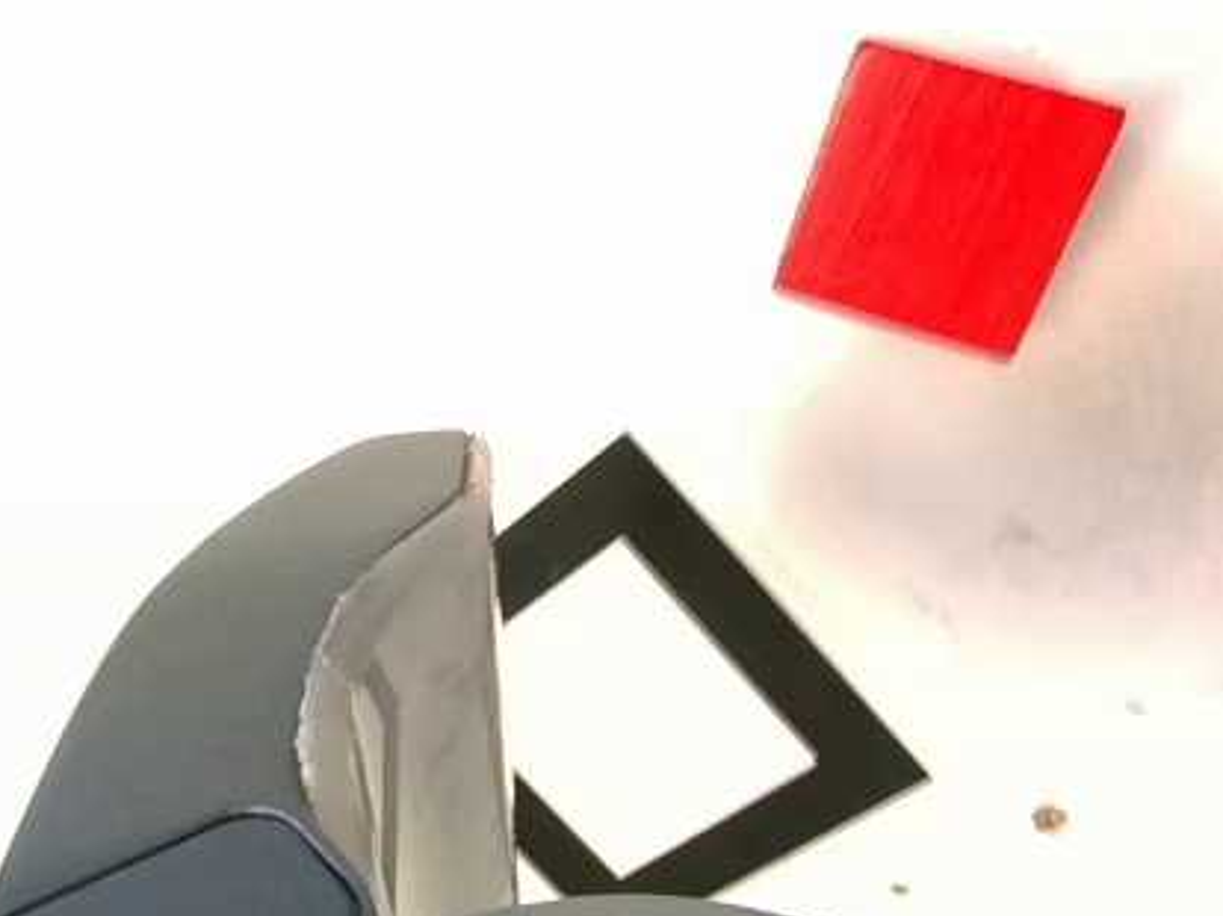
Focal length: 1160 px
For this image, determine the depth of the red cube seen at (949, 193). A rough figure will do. Depth: 18 cm.
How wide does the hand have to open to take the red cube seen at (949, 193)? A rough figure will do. It measures about 4 cm.
